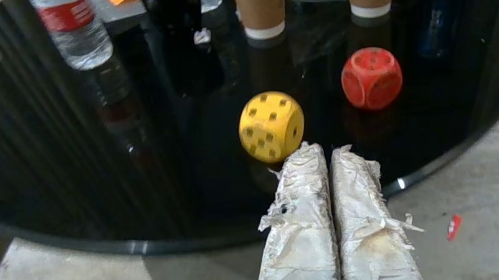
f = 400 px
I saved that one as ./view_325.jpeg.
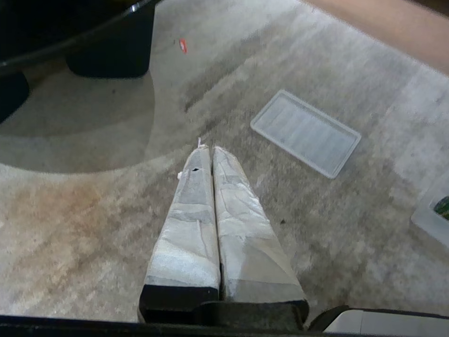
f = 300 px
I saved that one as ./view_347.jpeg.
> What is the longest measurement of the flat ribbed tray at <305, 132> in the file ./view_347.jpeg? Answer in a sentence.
It measures roughly 27.6 centimetres.
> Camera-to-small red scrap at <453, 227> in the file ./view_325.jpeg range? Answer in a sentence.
The camera is 83.8 centimetres from the small red scrap at <453, 227> in the file ./view_325.jpeg.
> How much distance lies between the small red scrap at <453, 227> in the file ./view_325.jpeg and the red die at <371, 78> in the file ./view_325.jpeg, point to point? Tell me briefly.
Estimated: 53.1 centimetres.
